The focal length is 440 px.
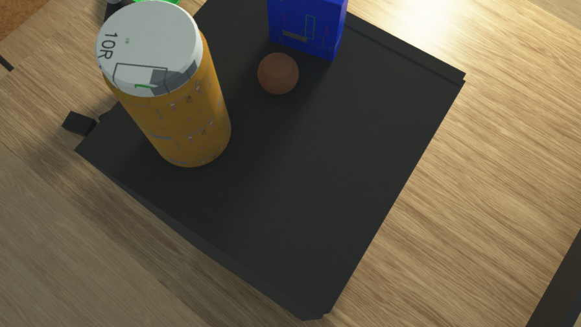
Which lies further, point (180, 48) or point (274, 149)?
point (274, 149)

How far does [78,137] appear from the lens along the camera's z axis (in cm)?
102.8

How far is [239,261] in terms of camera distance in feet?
1.25

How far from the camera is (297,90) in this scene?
44.0cm

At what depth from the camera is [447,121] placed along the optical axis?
1045 mm

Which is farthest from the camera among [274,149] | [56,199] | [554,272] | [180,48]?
[56,199]

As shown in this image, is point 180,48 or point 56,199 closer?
point 180,48

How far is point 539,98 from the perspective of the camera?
106.7cm

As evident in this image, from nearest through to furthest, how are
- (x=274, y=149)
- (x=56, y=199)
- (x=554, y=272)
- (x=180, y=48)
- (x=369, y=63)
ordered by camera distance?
(x=180, y=48)
(x=274, y=149)
(x=369, y=63)
(x=554, y=272)
(x=56, y=199)

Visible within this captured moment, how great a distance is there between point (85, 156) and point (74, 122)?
0.68 m

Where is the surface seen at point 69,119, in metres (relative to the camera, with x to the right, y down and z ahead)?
(-0.516, -0.104, 1.020)

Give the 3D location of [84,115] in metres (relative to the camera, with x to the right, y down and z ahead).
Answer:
(-0.481, -0.111, 1.023)

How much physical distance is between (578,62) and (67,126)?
1.25 metres

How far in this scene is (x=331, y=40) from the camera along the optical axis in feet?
1.38

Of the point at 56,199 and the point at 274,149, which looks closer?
the point at 274,149

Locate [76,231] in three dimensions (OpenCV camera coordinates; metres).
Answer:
(-0.920, 0.291, 1.878)

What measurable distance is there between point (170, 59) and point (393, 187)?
0.23 m

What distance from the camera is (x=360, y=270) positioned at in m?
0.93

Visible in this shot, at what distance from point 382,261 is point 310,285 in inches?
23.38

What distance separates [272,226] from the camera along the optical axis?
1.288 feet

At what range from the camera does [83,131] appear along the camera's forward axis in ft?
3.31

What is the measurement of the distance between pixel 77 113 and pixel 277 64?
0.79 meters

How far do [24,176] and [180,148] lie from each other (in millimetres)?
1943
